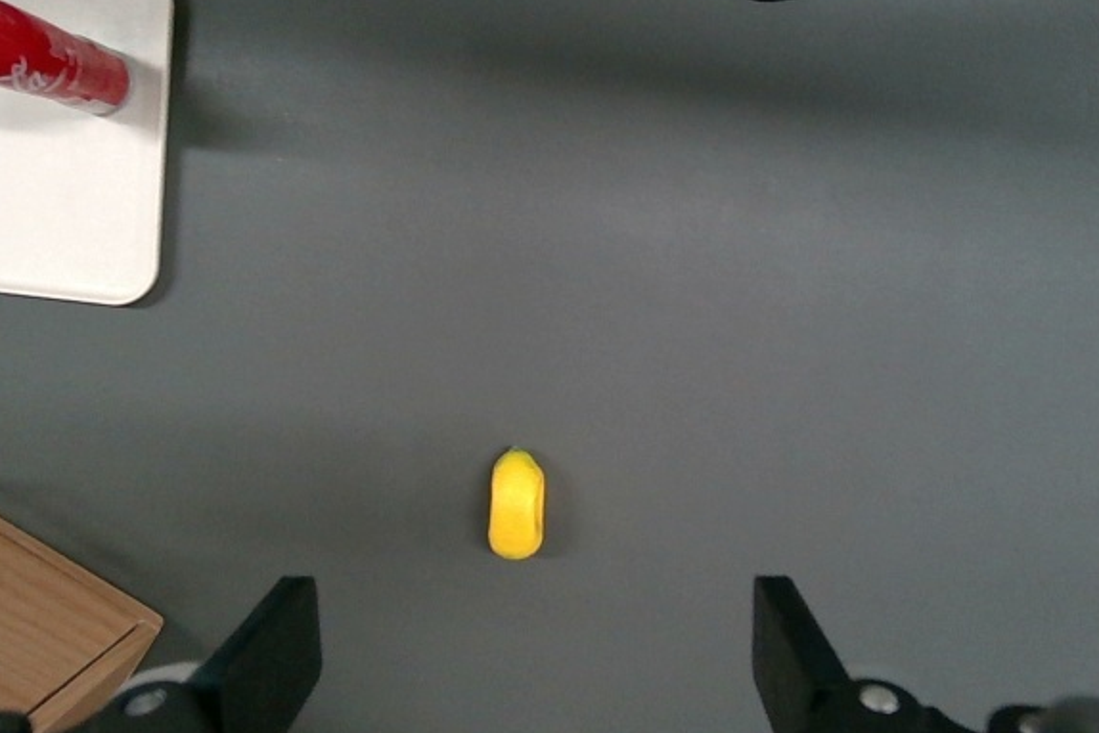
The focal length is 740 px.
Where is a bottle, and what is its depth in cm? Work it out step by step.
Position in the image: (39, 54)
Edges: (20, 90), (49, 24)
Span in pixels = sqrt((49 - 20)^2 + (90 - 24)^2) = 72 px
Physical span ≈ 4.8 cm
Depth = focal length * physical span / span in pixels = 740 * 4.8 / 72 = 49.3 cm
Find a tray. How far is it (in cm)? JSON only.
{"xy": [46, 165], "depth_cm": 57.8}
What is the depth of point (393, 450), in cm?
60.7
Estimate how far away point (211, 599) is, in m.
0.618
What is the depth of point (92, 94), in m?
0.536
